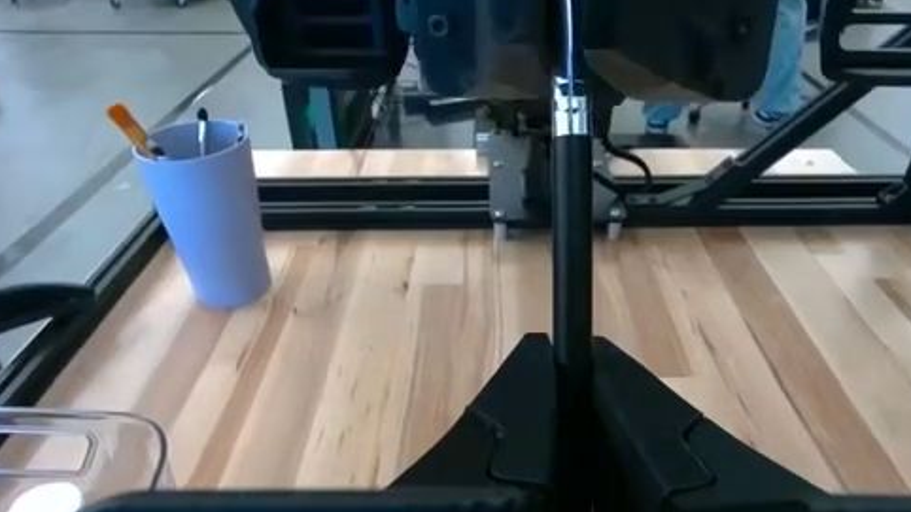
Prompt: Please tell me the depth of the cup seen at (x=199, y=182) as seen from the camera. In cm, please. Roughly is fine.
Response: Somewhere near 42 centimeters.

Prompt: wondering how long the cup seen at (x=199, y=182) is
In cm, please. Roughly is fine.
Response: About 14 centimeters.

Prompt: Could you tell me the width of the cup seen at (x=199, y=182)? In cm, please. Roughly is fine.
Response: I'd put it at 7 centimeters.

